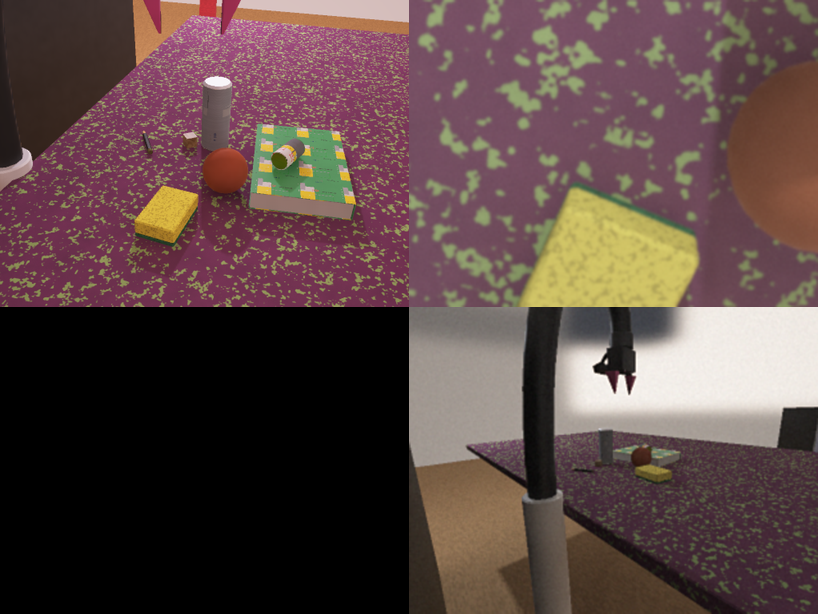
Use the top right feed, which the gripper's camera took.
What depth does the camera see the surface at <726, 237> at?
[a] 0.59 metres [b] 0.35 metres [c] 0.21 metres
[b] 0.35 metres
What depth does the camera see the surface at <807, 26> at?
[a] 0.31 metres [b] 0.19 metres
[a] 0.31 metres
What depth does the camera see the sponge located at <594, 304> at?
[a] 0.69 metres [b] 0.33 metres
[b] 0.33 metres
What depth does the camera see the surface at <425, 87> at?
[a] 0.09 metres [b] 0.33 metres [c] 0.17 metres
[b] 0.33 metres
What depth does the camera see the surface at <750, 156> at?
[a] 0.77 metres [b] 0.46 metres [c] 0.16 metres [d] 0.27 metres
[d] 0.27 metres
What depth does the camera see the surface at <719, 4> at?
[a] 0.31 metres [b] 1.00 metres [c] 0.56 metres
[a] 0.31 metres
